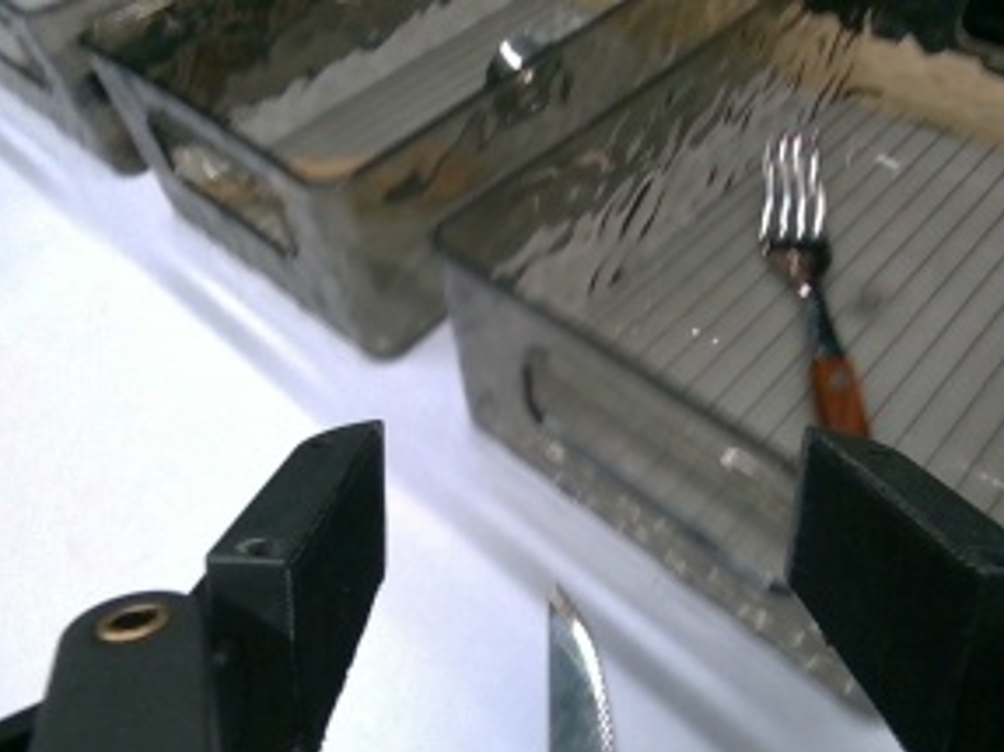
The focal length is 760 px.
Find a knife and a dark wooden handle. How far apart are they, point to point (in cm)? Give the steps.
Knife: at (582, 750), depth ≈ 18.9 cm
Dark wooden handle: at (837, 382), depth ≈ 23.8 cm
Difference across the image ≈ 12.7 cm
Depth difference = 23.8 − 18.9 = 4.9 cm
Total distance = √(difference across the image² + depth difference²) = √(12.7² + 4.9²) = 13.6 cm
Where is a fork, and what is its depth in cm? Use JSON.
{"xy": [795, 243], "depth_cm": 28.5}
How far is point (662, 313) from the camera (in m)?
0.27
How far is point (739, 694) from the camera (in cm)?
19.5
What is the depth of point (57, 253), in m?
0.33
